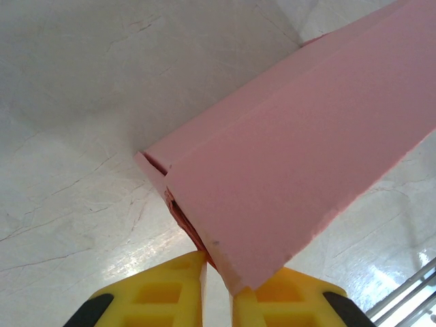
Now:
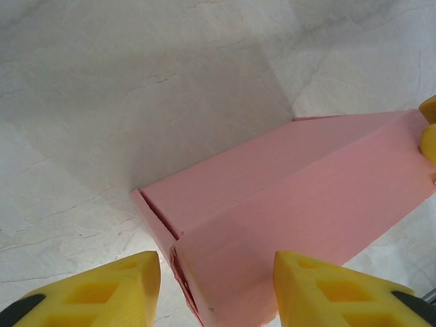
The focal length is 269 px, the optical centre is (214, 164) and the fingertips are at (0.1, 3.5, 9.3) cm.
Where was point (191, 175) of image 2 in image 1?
[194, 126]
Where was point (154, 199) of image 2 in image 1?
[154, 154]
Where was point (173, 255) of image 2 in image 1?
[170, 200]
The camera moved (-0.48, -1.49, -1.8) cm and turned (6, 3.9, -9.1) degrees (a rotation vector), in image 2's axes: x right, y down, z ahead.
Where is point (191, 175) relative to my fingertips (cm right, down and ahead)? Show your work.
In image 1: (194, 126)
Lens distortion: small
Corrected for the turn = (194, 126) rotated by (-6, -3.9, 9.1) degrees = (180, 150)
Parallax in y = 150 − 175 = -25 px
Pixels from centre = 150 − 164 = -14 px
Depth = (focal length × move down − pixels from centre × move ahead) ÷ parallax = (269 × (-1.49) − (-14) × (-1.8)) ÷ (-25) = (-400.81 − 25.2) ÷ (-25) = -426.01 ÷ (-25) = 17.0 cm
Right of the camera = (x − centre x) × depth ÷ focal length = (191 − 214) × 17.0 ÷ 269 = -1.5 cm
Down from the camera = (y − centre y) × depth ÷ focal length = (175 − 164) × 17.0 ÷ 269 = 0.7 cm
From the fingertips = (right, down, depth) − fingertips = (-1.5, 0.7, 17.0) − (0.1, 3.5, 9.3) = (-1.6, -2.8, 7.7) cm
Between the fingers? no
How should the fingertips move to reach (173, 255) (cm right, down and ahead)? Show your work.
In image 1: (170, 200)
Lens distortion: small
Corrected for the turn = (170, 200) rotated by (-6, -3.9, 9.1) degrees = (142, 221)
Parallax in y = 221 − 255 = -34 px
Pixels from centre = 221 − 164 = 57 px
Depth = (focal length × move down − pixels from centre × move ahead) ÷ parallax = (269 × (-1.49) − 57 × (-1.8)) ÷ (-34) = (-400.81 − (-102.6)) ÷ (-34) = -298.21 ÷ (-34) = 8.8 cm
Right of the camera = (x − centre x) × depth ÷ focal length = (173 − 214) × 8.8 ÷ 269 = -1.3 cm
Down from the camera = (y − centre y) × depth ÷ focal length = (255 − 164) × 8.8 ÷ 269 = 3.0 cm
From the fingertips = (right, down, depth) − fingertips = (-1.3, 3.0, 8.8) − (0.1, 3.5, 9.3) = (-1.4, -0.5, -0.5) cm
Between the fingers? yes
